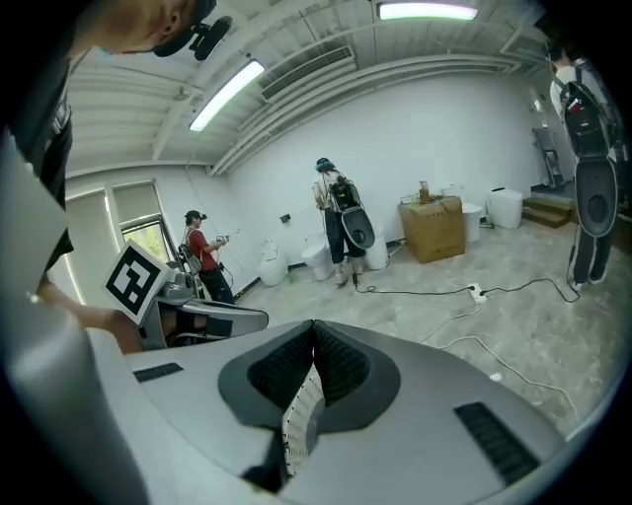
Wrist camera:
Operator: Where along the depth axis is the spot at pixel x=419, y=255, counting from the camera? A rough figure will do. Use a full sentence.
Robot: The image puts the spot at pixel x=419, y=255 at a depth of 1.5 m.
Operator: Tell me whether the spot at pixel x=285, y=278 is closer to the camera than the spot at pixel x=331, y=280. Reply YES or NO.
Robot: NO.
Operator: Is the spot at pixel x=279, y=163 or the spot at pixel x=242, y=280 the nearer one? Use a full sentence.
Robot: Of the spot at pixel x=242, y=280 and the spot at pixel x=279, y=163, the one nearer the lens is the spot at pixel x=279, y=163.
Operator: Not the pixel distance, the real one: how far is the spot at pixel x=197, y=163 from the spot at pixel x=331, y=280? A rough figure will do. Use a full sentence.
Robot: The actual distance between the spot at pixel x=197, y=163 and the spot at pixel x=331, y=280 is close to 3.1 m.
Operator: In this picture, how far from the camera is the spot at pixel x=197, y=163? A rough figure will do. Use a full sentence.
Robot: Looking through the camera, the spot at pixel x=197, y=163 is about 2.0 m away.
